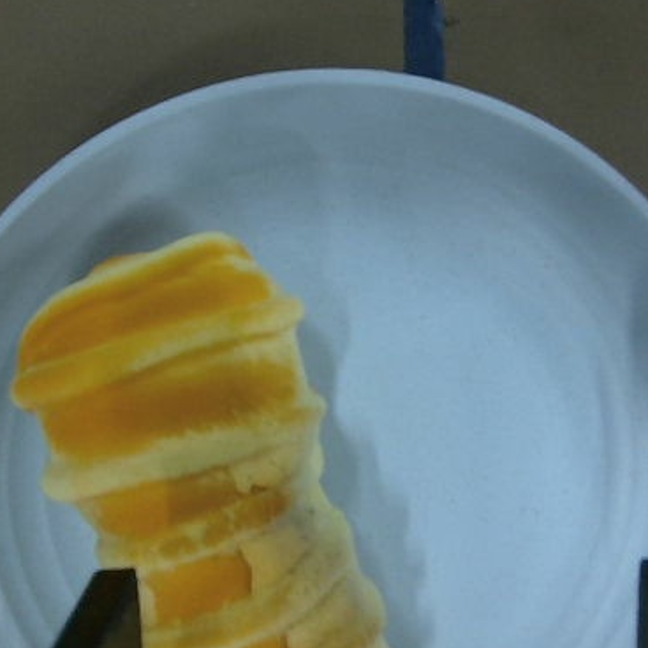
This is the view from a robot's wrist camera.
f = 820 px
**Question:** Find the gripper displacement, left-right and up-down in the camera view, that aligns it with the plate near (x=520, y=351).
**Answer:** 3.9 cm to the right, then 3.5 cm up.

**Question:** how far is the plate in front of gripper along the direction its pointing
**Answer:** Roughly 5.6 cm.

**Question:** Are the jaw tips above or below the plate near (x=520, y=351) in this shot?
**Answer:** Below.

